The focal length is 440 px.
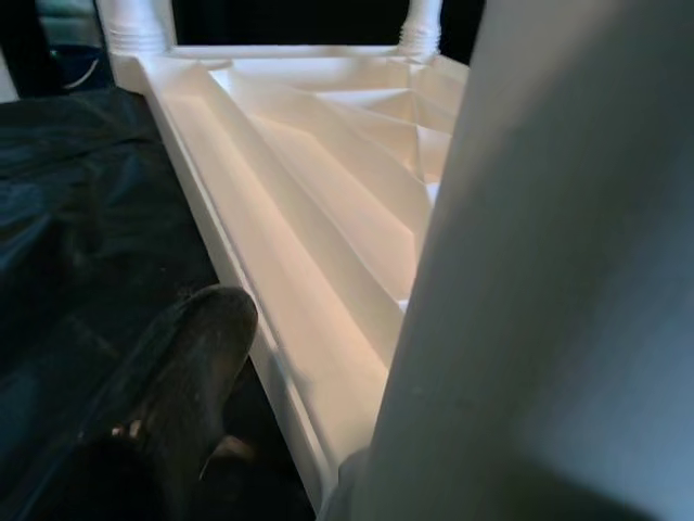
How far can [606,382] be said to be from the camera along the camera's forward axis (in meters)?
0.06

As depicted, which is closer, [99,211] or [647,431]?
[647,431]

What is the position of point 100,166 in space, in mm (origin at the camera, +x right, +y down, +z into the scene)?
(-157, -55, 276)

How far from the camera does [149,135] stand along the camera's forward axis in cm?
31.5

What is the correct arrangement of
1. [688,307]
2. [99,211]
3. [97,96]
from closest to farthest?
1. [688,307]
2. [99,211]
3. [97,96]

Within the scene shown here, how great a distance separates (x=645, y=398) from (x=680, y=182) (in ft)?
0.14

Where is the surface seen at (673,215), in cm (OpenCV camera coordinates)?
(5.9, -0.7, 7.8)

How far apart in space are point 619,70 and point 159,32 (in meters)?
0.37

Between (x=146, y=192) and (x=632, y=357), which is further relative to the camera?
(x=146, y=192)

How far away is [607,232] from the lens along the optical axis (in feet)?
0.28

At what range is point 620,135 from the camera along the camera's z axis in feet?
0.28

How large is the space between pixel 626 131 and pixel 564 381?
0.05 metres

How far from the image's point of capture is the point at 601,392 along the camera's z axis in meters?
0.06

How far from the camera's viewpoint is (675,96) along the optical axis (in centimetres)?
7.8

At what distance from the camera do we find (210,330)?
0.08m

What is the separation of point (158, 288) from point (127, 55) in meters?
0.26

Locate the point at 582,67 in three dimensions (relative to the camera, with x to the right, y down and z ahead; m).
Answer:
(0.048, -0.038, 0.089)

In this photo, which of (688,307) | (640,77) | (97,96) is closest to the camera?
(688,307)

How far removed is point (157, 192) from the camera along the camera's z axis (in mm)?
259

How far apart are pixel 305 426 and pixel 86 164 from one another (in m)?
0.25

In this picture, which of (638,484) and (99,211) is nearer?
(638,484)

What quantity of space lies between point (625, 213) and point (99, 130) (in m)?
0.34

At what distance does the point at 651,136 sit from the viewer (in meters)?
0.08
